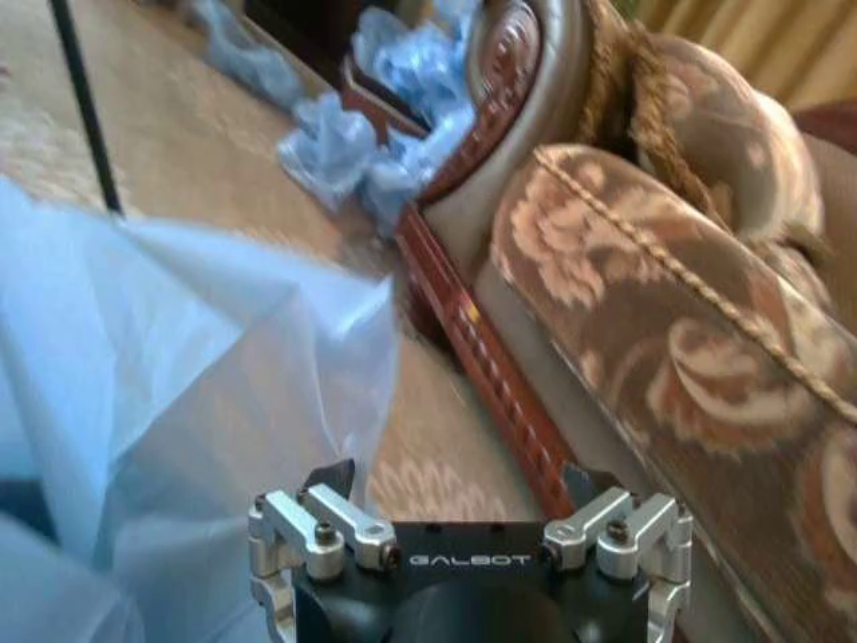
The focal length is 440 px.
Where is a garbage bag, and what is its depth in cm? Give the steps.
Pixel: (236, 54)
Edges: (226, 74), (256, 41)
Apparent size = sqrt((256 - 226)**2 + (74 - 41)**2) = 45 px
True size ~ 13.1 cm
Depth = focal length * true size / apparent size = 440 * 13.1 / 45 = 128.1 cm
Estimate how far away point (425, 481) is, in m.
0.716
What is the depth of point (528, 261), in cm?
65.6
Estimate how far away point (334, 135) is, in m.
1.149
